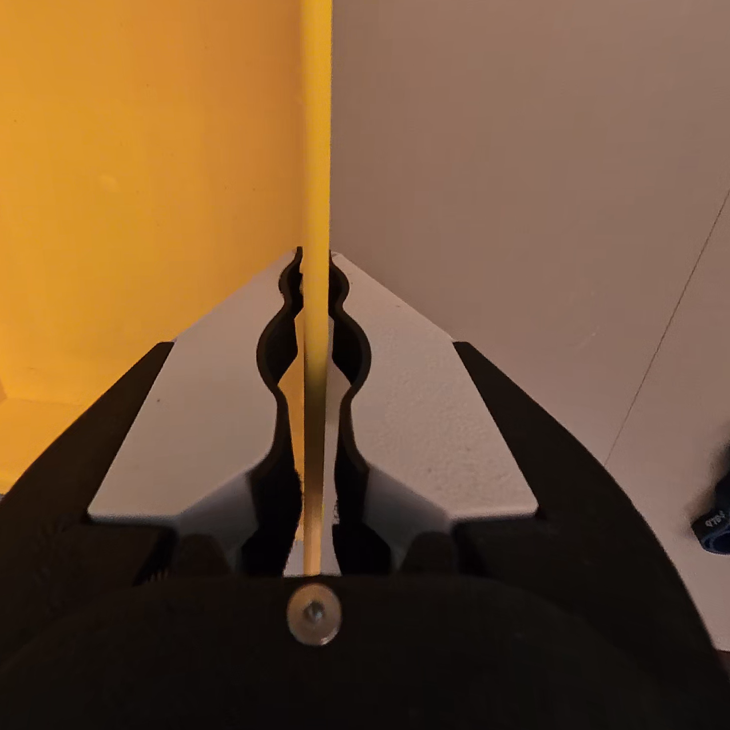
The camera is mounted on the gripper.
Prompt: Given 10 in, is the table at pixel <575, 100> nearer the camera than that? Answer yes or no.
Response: yes

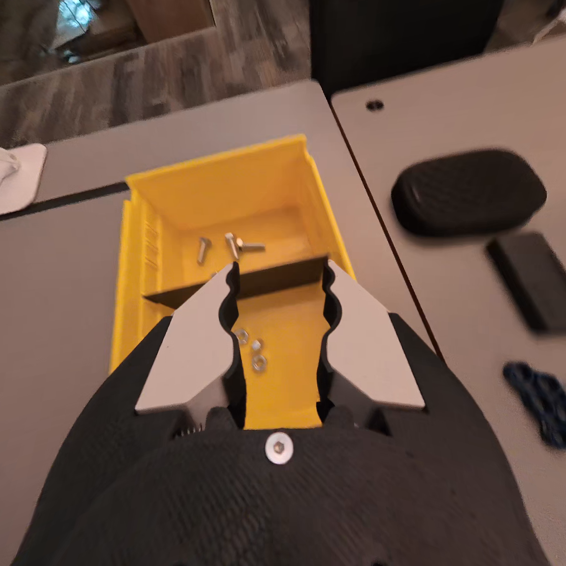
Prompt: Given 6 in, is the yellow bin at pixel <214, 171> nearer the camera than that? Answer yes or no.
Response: no

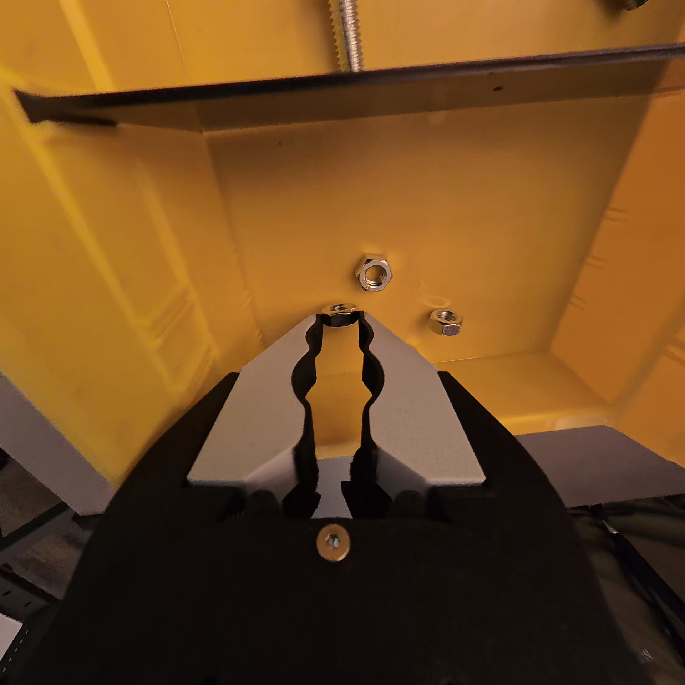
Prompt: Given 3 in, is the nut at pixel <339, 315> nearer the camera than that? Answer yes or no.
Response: no

